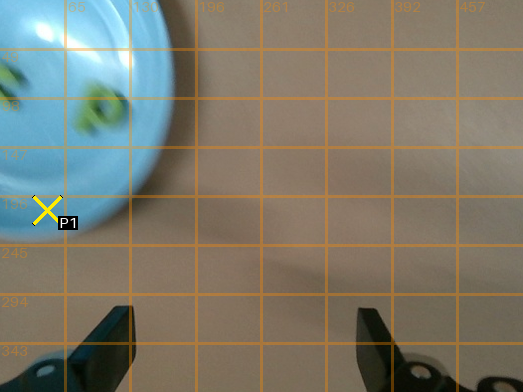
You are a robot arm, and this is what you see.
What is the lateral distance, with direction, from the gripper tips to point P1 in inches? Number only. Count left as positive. +5.2
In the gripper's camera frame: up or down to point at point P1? up
